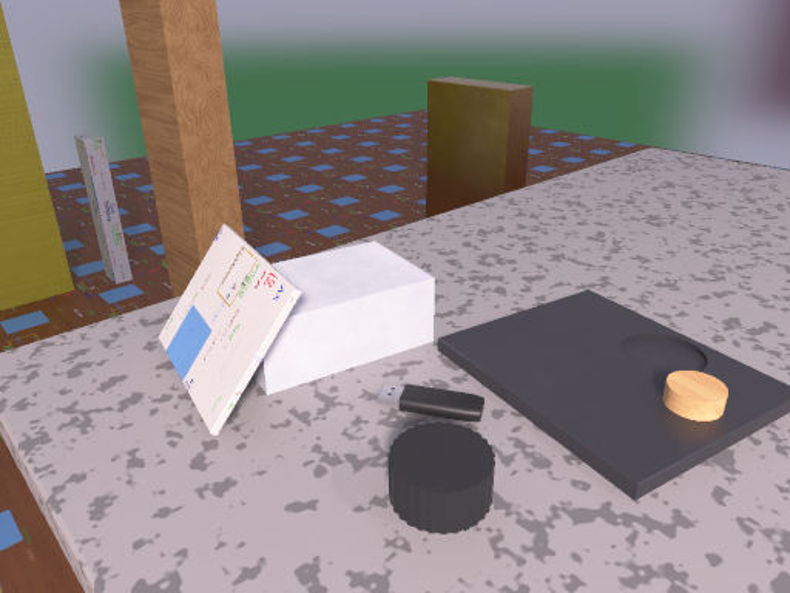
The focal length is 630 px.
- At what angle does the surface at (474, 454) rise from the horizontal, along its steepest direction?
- 0°
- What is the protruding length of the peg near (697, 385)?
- 1.1 centimetres
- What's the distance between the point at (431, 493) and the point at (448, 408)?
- 7.5 centimetres
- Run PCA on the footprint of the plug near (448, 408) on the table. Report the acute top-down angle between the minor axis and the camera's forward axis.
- 16°
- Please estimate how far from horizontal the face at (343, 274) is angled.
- 0°
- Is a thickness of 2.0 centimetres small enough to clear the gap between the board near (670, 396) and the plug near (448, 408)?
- nope
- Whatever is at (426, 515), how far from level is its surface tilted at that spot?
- 90°
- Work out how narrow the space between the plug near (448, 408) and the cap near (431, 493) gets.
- 2.8 centimetres
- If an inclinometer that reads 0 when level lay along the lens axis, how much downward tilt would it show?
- 26°
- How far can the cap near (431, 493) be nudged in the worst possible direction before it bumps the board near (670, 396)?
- 4.5 centimetres
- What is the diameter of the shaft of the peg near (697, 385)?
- 2.7 centimetres
